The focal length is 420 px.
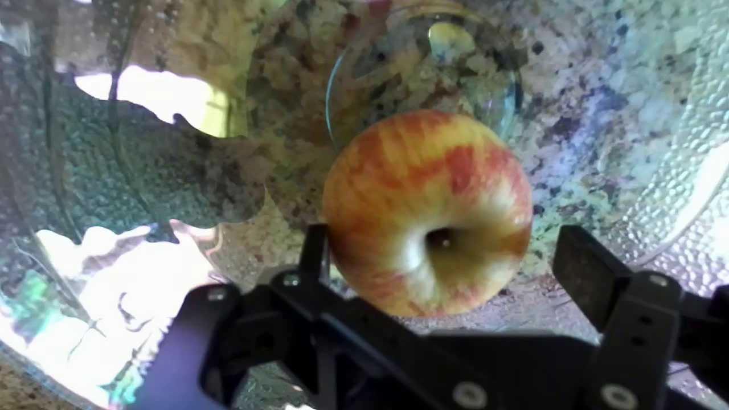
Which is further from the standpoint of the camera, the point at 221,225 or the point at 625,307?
the point at 221,225

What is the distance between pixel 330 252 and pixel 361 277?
0.048 feet

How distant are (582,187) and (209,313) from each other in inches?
7.71

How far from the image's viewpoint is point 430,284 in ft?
0.497

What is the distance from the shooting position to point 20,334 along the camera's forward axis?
0.130m

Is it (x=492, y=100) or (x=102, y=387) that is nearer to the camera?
(x=102, y=387)

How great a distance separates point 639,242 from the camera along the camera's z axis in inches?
9.33

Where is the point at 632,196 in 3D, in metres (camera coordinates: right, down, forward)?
(0.141, -0.005, 0.222)

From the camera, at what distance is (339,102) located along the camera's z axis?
0.628 ft

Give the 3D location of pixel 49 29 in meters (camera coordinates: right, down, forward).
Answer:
(-0.088, -0.049, 0.116)

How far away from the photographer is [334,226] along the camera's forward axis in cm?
14.7

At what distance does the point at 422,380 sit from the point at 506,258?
8.8cm

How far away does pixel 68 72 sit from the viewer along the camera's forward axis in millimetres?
127

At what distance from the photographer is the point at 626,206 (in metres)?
0.226

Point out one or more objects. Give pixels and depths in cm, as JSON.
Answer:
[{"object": "apple", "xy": [421, 171], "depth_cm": 13.2}]

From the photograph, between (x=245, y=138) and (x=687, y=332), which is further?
(x=245, y=138)

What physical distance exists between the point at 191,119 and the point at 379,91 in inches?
3.43

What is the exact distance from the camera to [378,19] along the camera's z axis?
0.570 ft
